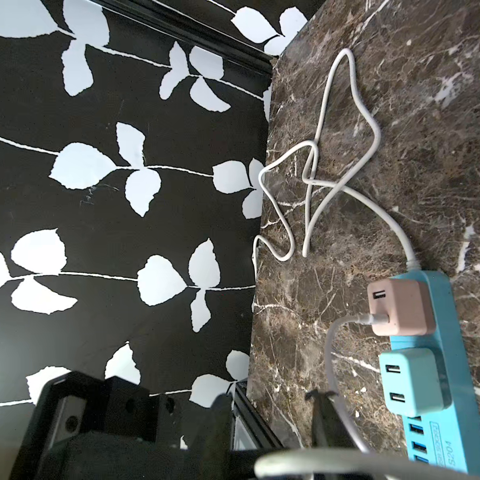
Q1. Which of the teal power strip and the pink USB adapter is closer to the fingertips? Return JSON.
A1. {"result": "pink USB adapter"}

